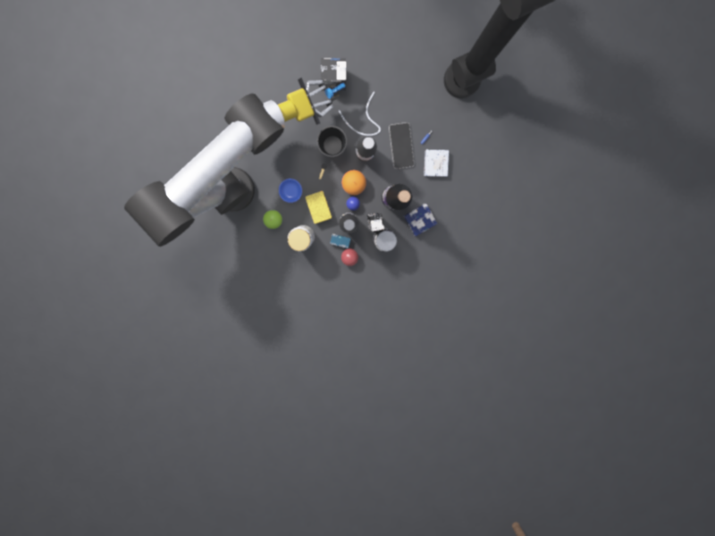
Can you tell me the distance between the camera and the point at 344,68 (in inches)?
52.27

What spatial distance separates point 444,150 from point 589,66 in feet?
1.778

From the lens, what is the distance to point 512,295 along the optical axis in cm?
156.1

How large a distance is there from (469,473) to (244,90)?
5.076 feet

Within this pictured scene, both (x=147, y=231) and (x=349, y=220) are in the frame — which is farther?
(x=349, y=220)

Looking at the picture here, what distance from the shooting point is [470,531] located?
5.532ft

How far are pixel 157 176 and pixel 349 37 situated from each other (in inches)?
30.02

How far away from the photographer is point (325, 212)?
146.2 cm

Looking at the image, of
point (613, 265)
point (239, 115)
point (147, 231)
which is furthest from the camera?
point (613, 265)

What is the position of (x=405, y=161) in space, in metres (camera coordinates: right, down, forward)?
(0.157, -0.350, 1.478)

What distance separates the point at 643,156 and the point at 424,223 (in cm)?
77.1

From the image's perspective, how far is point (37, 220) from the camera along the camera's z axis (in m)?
1.481

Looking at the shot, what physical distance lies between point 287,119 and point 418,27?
54.7 centimetres

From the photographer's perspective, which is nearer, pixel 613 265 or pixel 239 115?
pixel 239 115

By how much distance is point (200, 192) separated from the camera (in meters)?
1.130

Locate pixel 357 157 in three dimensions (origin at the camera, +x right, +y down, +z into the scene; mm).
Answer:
(1, -360, 1468)

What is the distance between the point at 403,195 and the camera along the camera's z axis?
3.948 feet

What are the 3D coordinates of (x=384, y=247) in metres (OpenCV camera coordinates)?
(0.085, -0.065, 1.401)

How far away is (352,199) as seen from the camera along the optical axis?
1460 millimetres

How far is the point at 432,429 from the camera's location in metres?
1.624

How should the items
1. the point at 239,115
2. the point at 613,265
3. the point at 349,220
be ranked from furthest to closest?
the point at 613,265 > the point at 349,220 > the point at 239,115

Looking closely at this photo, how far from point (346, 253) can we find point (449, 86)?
2.037 feet

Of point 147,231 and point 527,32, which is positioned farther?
point 527,32
